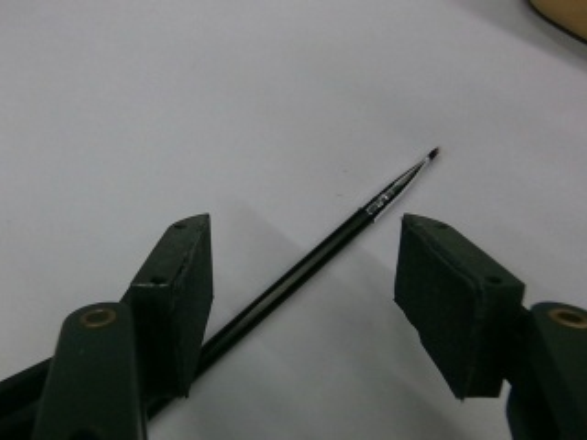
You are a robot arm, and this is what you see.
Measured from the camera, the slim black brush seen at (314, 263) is 117 mm away.
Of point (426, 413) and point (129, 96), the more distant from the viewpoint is point (129, 96).
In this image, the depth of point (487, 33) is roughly 163 mm.
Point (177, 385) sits 68 mm from the camera.
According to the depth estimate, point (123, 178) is 128 mm from the camera.
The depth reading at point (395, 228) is 125 mm.
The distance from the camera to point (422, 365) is 108 mm.
